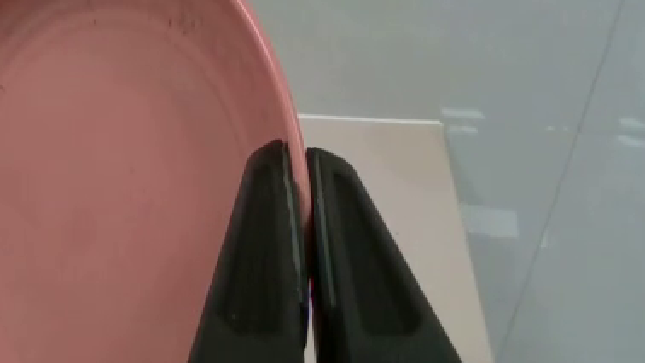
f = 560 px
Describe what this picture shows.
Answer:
A black two-fingered gripper pinches the rim of a pink plate or shallow bowl, with a beige surface and a shiny grey area behind it.
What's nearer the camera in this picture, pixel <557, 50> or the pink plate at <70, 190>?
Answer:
the pink plate at <70, 190>
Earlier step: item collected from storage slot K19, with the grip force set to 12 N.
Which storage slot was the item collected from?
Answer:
Slot K19
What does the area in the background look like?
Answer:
A beige surface beside glossy grey tiles or panels
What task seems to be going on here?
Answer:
Holding or moving a pink dish
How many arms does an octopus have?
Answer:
Eight
